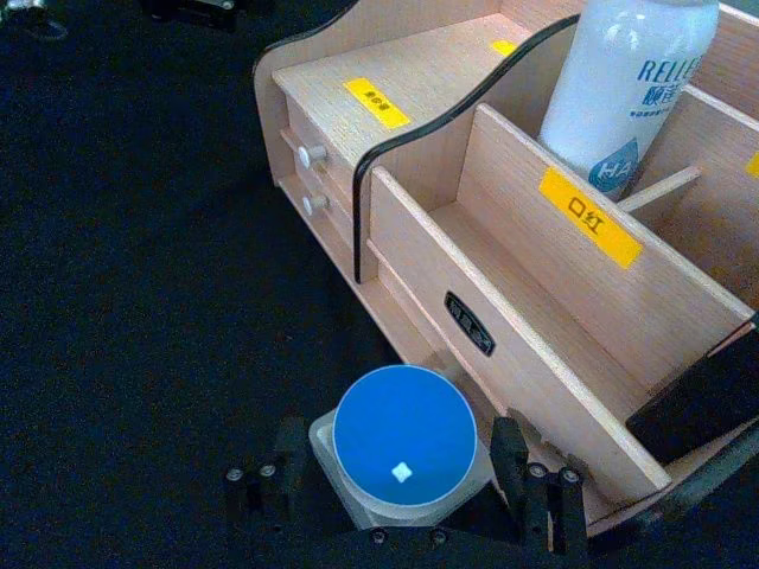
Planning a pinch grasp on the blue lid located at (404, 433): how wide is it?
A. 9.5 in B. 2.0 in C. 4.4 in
B
